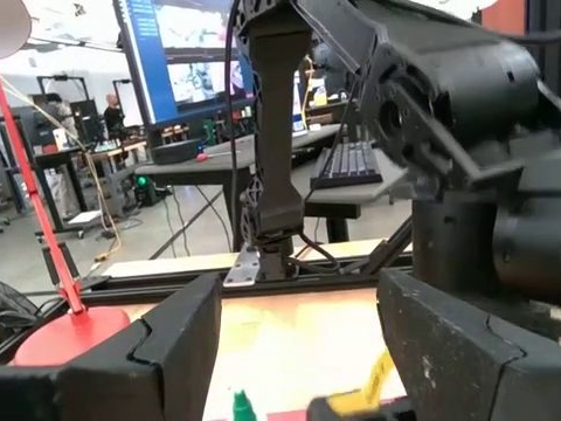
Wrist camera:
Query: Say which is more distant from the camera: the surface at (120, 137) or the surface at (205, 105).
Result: The surface at (120, 137).
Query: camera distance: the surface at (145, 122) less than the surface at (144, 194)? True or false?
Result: True.
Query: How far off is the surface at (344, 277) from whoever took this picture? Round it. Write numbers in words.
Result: Fifty-five centimetres.
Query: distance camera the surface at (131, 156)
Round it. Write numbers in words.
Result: Four hundred sixty-nine centimetres.
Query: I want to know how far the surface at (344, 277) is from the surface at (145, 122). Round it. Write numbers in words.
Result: Seventy-seven centimetres.
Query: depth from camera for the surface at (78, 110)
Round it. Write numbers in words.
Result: Four hundred fourteen centimetres.
